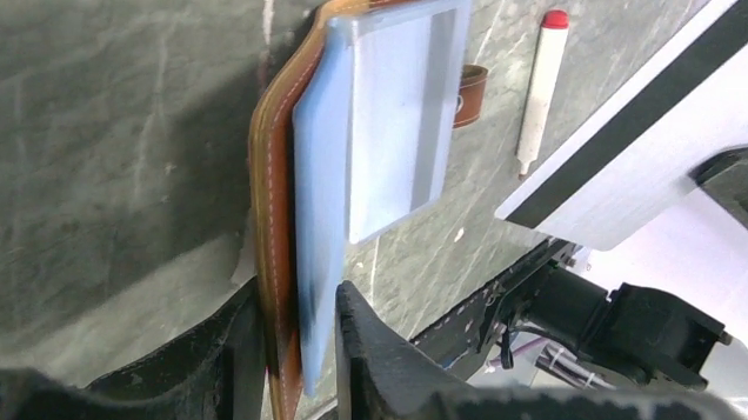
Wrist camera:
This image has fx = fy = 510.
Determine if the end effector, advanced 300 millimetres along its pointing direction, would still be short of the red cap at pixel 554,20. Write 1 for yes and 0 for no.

0

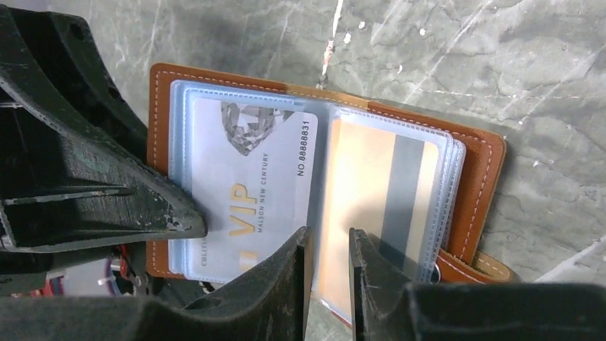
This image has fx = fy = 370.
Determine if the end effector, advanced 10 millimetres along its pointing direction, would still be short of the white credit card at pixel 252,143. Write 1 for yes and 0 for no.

1

